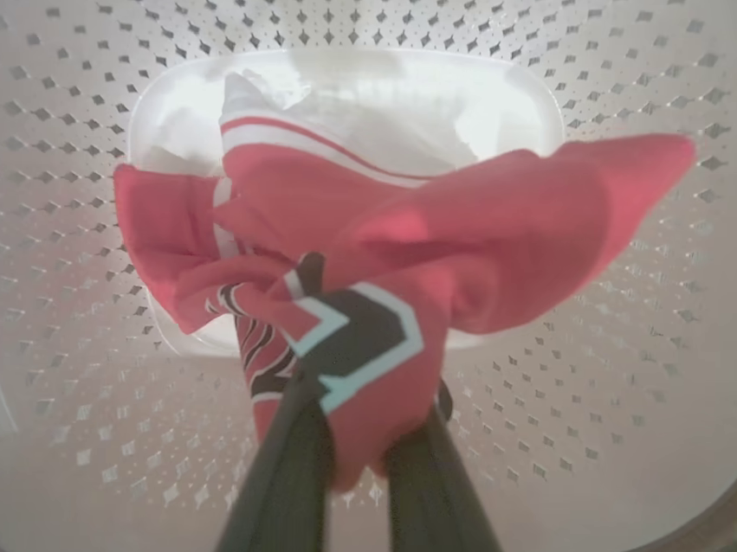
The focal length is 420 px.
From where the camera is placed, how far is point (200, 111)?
0.778ft

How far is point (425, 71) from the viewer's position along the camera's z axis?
24.1cm

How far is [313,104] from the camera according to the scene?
0.244 metres

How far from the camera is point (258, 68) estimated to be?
0.789 ft

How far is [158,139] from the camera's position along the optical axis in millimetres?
234
